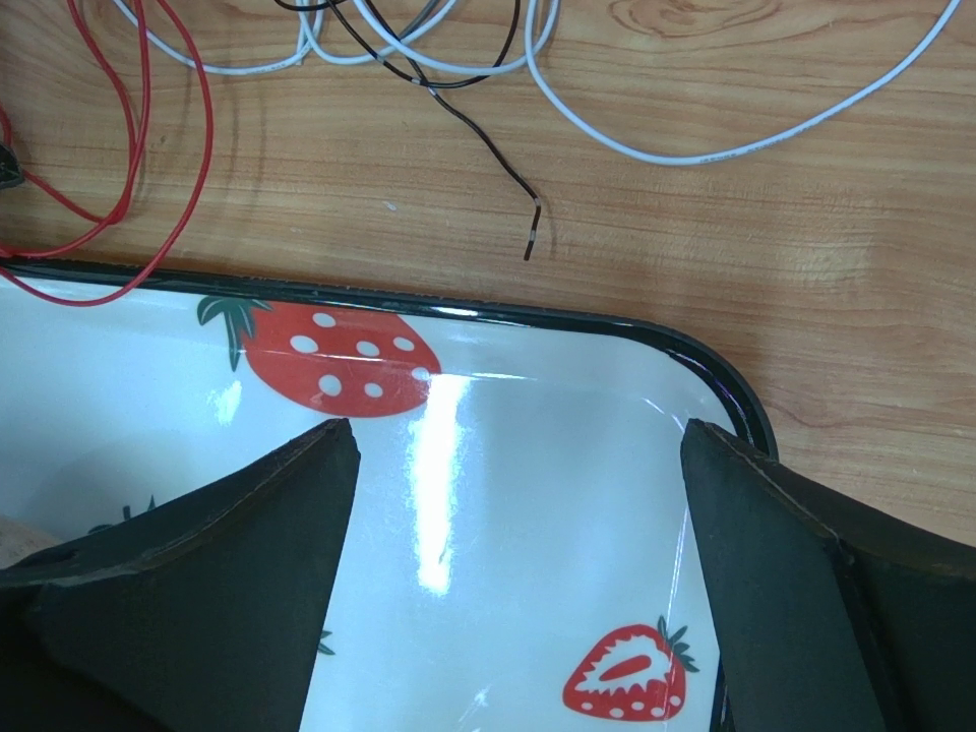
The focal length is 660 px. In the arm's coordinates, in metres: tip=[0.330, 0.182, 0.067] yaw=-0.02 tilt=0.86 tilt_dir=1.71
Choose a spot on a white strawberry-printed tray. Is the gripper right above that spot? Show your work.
White strawberry-printed tray: at (521, 621)
Spot straight below the gripper: (548, 415)
Error right in the image ~ -0.010 m
Error up in the image ~ -0.065 m
Image right, in the arm's axes = (cos(yaw), sin(yaw)) = (cos(-0.02), sin(-0.02)) = (1.000, -0.020)
Image up, in the arm's axes = (-sin(yaw), cos(yaw)) = (0.020, 1.000)
Move = error right * image right + error up * image up = -0.010 * (1.000, -0.020) + (-0.065) * (0.020, 1.000) = (-0.011, -0.065) m
Goal = tip + move = (0.330, 0.182) + (-0.011, -0.065) = (0.319, 0.117) m
Distance to move = sqrt((-0.011)**2 + (-0.065)**2) = 0.066 m
Lined up (within 0.02 m)? 0.066 >= 0.02, so no
